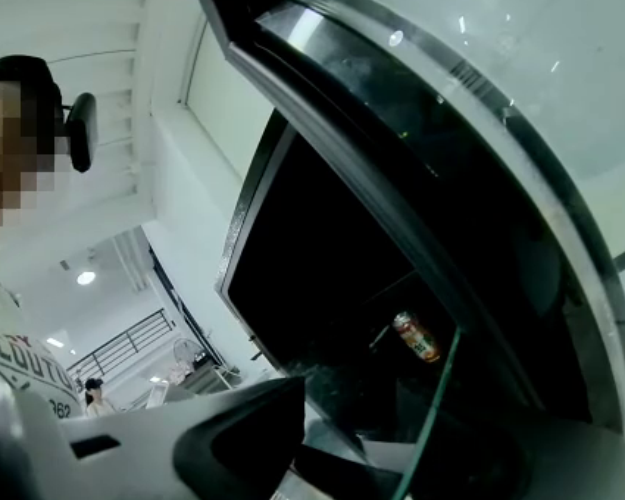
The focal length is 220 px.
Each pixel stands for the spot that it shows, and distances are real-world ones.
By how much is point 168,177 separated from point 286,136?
1.627 metres

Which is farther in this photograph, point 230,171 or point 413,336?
point 230,171

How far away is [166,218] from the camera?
1751mm

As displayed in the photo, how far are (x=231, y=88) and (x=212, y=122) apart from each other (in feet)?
0.888

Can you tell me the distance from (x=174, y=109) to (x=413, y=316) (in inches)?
70.14

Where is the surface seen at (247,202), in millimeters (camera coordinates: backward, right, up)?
(-215, -63, 46)

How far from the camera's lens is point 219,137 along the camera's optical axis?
1.169 metres

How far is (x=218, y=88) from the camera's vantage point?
1.037 meters

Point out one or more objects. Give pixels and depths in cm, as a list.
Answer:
- can [416,336]: 36.2 cm

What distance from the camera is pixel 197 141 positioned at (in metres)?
1.191

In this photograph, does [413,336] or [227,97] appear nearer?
[413,336]

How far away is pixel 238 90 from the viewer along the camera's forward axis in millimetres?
941

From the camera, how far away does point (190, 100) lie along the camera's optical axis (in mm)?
1263

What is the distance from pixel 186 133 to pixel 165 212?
0.793 m

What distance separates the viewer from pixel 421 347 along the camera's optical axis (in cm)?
36.0

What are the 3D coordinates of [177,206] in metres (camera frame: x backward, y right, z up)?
(-1.458, -0.940, 0.302)

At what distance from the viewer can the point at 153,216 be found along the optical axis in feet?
6.571
